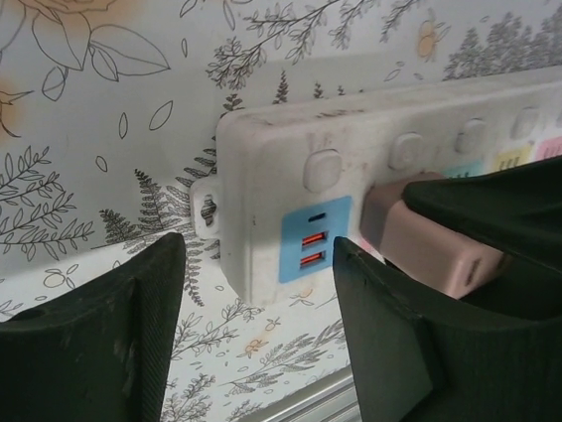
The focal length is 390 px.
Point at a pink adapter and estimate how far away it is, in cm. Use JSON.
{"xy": [422, 242], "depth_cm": 13.8}
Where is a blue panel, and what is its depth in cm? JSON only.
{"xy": [310, 240], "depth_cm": 15.7}
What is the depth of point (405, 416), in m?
0.075
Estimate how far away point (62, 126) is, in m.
0.124
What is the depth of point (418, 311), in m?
0.074
